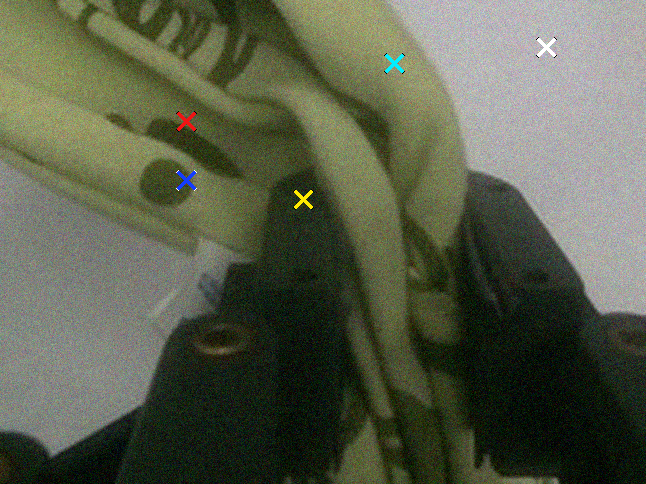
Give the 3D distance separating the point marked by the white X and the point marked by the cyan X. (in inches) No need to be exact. approx. 11 inches
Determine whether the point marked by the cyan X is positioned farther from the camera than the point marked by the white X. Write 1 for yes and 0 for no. 0
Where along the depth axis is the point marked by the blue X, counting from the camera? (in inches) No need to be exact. approx. 4 inches
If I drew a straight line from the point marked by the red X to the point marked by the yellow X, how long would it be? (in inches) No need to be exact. approx. 1 inch
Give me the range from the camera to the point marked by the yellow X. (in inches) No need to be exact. approx. 4 inches
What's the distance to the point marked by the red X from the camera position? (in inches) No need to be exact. approx. 4 inches
